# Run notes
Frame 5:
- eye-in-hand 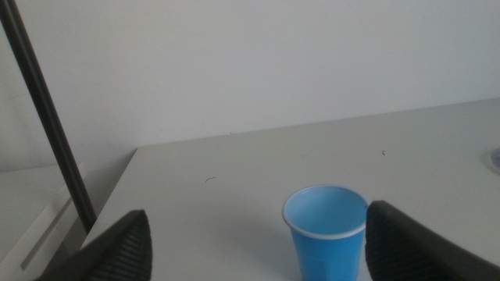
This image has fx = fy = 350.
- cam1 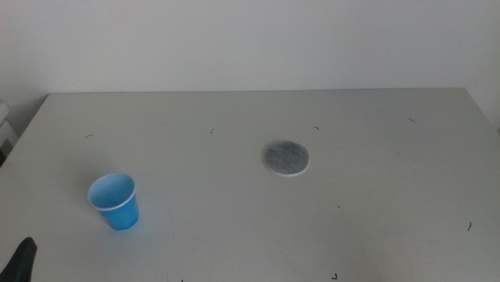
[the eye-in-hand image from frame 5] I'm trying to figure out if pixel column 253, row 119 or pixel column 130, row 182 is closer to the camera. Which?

pixel column 130, row 182

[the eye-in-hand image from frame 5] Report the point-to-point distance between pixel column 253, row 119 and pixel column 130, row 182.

24.2 centimetres

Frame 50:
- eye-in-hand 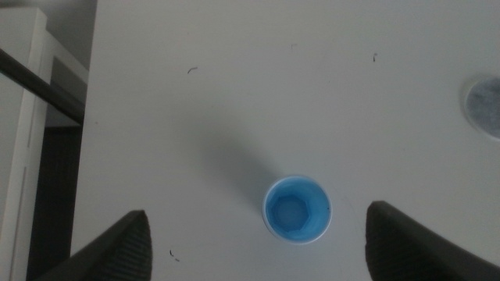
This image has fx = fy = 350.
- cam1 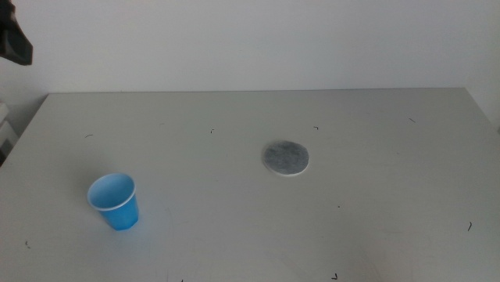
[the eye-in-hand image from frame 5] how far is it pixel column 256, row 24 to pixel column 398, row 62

25.6 centimetres

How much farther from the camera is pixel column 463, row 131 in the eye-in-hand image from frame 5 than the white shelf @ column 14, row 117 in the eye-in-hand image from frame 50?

9.5 centimetres

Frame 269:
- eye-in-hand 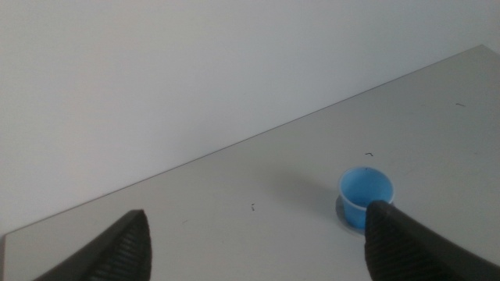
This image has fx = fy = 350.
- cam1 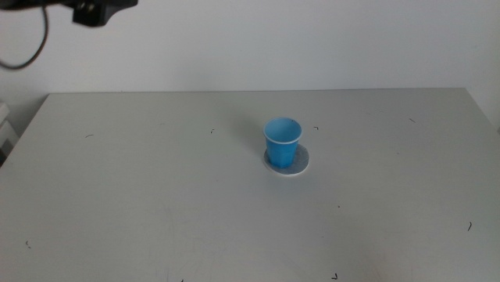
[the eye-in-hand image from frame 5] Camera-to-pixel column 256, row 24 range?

58.9 centimetres

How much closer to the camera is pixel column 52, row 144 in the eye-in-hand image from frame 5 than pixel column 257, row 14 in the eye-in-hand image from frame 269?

7.6 centimetres

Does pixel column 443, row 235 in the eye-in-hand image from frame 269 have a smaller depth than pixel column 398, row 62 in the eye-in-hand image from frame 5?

yes

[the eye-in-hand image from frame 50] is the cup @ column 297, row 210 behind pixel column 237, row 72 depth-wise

no

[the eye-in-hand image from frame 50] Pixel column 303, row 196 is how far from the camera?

41.2 centimetres

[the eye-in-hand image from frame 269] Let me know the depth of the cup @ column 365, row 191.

53.7 centimetres

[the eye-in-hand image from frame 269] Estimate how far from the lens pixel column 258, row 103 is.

63.7 centimetres

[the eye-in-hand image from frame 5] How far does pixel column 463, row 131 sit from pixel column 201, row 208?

43.1 centimetres

